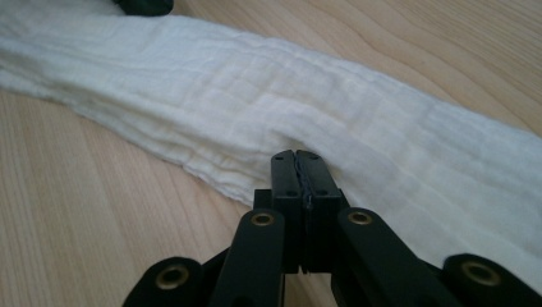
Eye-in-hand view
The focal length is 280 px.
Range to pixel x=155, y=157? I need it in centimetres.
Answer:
about 12.7 cm
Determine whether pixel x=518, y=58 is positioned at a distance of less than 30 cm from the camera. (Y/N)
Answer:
Y
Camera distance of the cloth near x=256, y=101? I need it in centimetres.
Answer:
about 11.4 cm
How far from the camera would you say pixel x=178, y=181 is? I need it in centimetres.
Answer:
about 12.0 cm
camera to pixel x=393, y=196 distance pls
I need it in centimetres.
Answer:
about 10.9 cm
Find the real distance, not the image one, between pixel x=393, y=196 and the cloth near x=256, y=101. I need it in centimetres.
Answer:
about 6.6 cm
